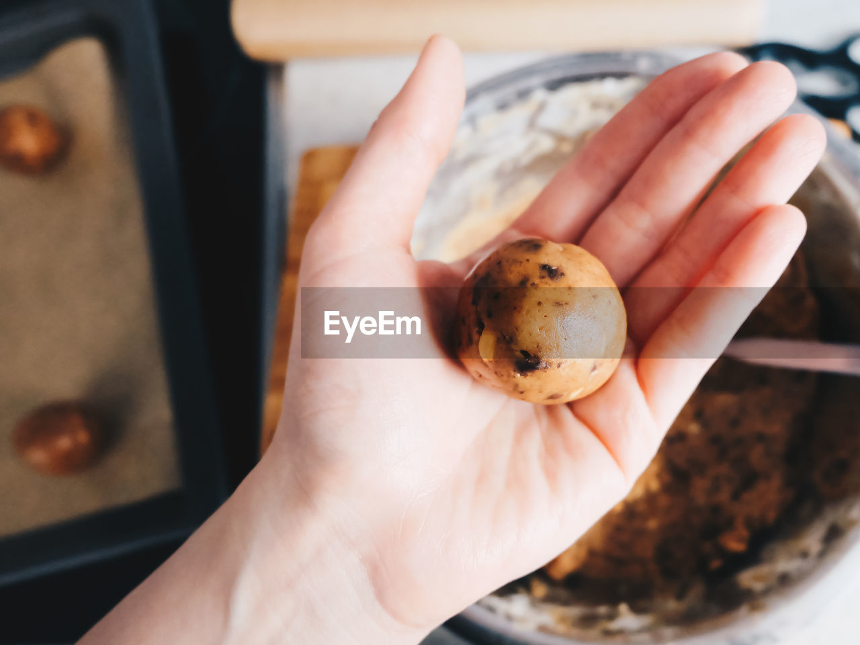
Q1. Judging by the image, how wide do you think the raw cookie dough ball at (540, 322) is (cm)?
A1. 4.1 centimeters

